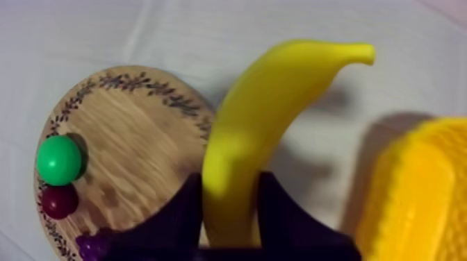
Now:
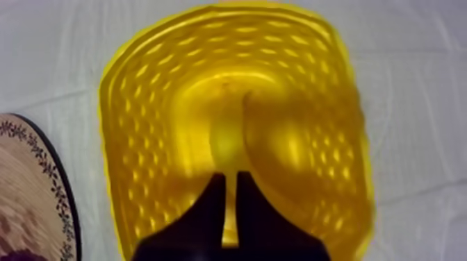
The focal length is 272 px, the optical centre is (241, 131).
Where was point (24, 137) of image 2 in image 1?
[192, 117]
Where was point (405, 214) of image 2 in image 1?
out of view
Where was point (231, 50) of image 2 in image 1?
[448, 138]
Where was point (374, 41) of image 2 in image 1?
out of view
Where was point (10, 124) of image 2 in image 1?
[169, 90]
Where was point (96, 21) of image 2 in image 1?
[319, 29]
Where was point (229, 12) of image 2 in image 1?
out of view
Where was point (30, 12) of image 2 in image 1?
out of view
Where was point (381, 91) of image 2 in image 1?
out of view
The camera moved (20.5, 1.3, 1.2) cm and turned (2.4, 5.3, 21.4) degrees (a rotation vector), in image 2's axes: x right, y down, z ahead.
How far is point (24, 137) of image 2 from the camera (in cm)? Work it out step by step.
Match in image 1: (192, 117)
Lens distortion: too large to triangulate
Estimated depth ≈ 27.0 cm
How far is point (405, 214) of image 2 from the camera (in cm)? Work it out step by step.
Match in image 1: out of view, so can't triangulate
Estimated depth ≈ 25.5 cm
